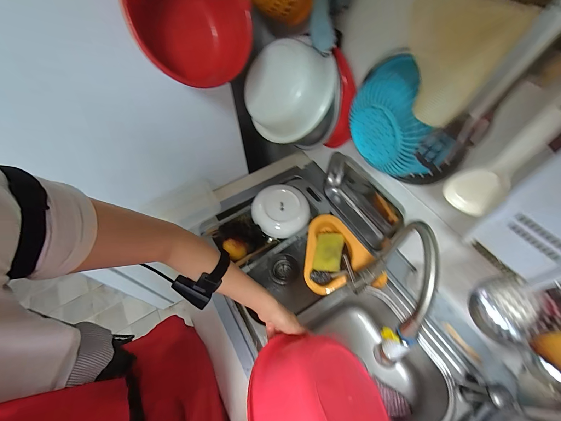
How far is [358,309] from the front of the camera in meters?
0.819

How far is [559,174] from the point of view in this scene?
10.31 inches

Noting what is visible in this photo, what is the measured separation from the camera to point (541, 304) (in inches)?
14.96

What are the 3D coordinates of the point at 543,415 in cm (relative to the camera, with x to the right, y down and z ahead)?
(41.6, 32.5, 39.6)

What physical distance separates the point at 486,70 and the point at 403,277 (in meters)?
0.590

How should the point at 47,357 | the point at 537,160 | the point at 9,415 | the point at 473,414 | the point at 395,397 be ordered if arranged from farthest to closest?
the point at 395,397
the point at 473,414
the point at 537,160
the point at 47,357
the point at 9,415

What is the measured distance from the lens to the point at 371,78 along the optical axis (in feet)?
1.574

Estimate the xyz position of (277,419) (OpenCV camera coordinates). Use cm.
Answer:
(-0.4, 30.9, 37.1)

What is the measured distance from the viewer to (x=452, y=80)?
10.19 inches

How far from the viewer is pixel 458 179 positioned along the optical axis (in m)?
0.364

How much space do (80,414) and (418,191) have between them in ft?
2.111

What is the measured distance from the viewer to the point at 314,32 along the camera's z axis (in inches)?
22.29

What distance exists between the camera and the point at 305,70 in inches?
21.36

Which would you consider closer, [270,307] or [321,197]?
[270,307]

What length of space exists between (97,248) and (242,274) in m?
0.241

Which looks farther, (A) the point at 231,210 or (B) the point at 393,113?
(A) the point at 231,210

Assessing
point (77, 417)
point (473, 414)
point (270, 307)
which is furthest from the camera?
point (473, 414)

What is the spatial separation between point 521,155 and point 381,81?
23.9 cm

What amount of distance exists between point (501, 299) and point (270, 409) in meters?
0.406

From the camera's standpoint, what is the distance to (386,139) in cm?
45.3

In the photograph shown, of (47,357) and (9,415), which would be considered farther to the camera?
(47,357)

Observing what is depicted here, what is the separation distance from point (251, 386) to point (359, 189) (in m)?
0.720

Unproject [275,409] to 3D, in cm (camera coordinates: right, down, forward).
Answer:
(-0.7, 30.2, 37.9)
